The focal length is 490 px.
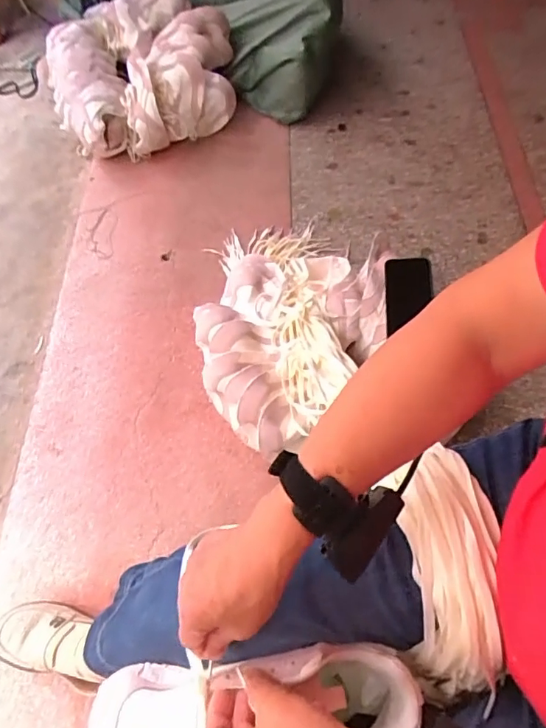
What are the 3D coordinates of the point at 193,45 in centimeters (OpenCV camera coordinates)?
(-18.9, -75.4, 114.5)

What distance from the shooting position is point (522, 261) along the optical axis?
0.874ft

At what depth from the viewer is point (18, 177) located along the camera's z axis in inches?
50.80

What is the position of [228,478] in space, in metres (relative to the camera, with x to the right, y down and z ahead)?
(-0.079, 0.202, 0.865)

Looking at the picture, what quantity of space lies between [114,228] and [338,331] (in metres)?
0.63

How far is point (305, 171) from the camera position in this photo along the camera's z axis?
1217mm

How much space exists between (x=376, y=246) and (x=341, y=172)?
0.41 metres

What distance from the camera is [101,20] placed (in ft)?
4.16

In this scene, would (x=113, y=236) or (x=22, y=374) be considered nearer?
(x=22, y=374)

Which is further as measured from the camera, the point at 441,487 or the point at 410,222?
the point at 410,222

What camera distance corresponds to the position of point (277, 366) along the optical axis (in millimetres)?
781

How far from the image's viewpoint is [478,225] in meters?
1.14

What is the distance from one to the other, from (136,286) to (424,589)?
2.832 ft

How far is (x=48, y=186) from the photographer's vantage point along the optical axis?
1.25m

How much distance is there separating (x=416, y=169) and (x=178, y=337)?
28.60 inches

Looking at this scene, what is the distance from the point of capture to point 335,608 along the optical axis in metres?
0.40

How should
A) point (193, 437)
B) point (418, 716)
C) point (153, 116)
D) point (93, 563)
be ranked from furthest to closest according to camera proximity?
1. point (153, 116)
2. point (193, 437)
3. point (93, 563)
4. point (418, 716)

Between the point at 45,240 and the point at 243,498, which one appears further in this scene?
the point at 45,240

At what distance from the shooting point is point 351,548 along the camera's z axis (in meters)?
0.35

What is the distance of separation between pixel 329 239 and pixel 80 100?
669 mm

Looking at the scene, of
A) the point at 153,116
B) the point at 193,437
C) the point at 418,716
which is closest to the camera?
the point at 418,716

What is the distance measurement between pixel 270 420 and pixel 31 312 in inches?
25.41

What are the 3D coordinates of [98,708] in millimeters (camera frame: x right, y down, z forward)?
(-137, 270, 387)
